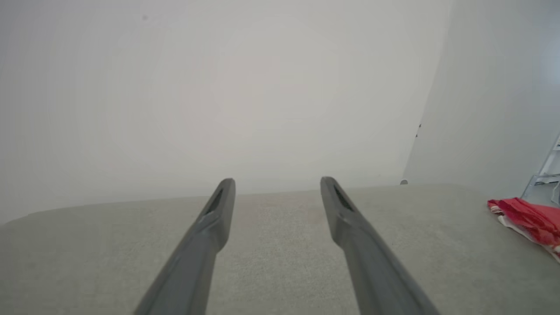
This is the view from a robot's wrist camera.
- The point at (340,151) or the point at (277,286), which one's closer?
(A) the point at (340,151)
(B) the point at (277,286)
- (B)
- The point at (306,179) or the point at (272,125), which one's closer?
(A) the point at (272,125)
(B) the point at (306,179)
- (A)
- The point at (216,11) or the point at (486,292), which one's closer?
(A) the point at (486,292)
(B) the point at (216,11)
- (A)
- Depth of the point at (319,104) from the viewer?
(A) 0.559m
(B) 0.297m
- (A)
